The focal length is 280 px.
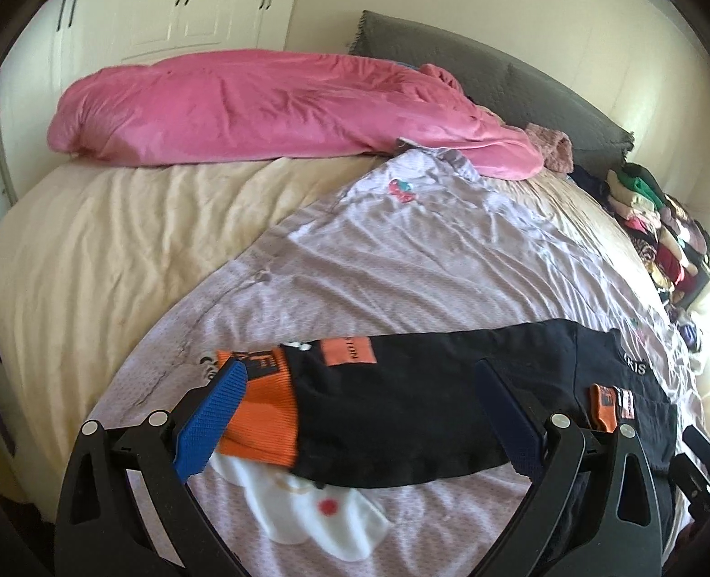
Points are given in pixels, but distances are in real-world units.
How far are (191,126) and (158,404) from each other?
48.1cm

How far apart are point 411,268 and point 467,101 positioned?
32.88 inches

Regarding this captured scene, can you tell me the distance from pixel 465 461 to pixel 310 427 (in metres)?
0.12

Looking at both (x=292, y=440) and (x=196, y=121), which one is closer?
(x=292, y=440)

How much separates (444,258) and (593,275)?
0.39 m

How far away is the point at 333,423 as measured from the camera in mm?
169

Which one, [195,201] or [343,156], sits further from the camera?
[343,156]

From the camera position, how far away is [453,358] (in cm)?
23.4

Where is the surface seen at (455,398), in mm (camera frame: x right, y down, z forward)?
(81, 89, 204)

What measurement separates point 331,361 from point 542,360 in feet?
0.72

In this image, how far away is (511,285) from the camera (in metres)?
0.32

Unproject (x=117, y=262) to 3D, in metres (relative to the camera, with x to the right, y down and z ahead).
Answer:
(-0.276, -0.029, 0.237)

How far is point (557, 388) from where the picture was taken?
0.21 metres

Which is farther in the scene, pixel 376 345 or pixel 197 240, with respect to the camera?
pixel 197 240

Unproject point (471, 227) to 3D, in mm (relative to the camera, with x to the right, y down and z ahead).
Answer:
(184, -95, 408)

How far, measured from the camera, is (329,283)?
0.27m

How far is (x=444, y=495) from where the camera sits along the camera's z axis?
15.3 centimetres

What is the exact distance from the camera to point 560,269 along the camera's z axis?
38.4 cm

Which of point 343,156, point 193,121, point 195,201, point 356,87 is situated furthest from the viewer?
point 356,87

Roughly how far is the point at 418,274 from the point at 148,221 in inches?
13.88

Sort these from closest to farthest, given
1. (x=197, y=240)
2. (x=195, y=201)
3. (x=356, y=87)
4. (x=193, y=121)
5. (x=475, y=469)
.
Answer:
1. (x=475, y=469)
2. (x=197, y=240)
3. (x=195, y=201)
4. (x=193, y=121)
5. (x=356, y=87)

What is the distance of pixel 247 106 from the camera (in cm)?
46.4

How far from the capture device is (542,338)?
262 mm
